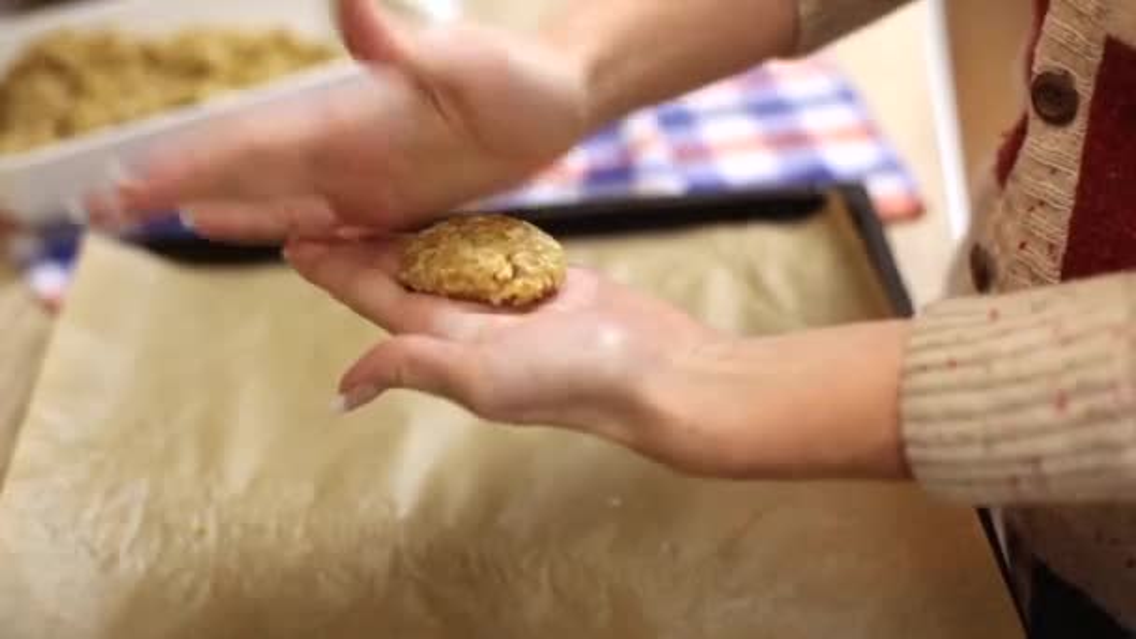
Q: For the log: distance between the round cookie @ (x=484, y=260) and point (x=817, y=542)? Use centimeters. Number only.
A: 17.6
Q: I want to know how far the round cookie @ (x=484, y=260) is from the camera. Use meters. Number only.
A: 0.817
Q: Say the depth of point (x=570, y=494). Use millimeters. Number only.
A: 897
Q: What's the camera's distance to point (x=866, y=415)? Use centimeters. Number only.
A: 71.3
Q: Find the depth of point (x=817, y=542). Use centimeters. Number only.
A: 85.4
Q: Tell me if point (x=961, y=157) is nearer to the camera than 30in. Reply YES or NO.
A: NO
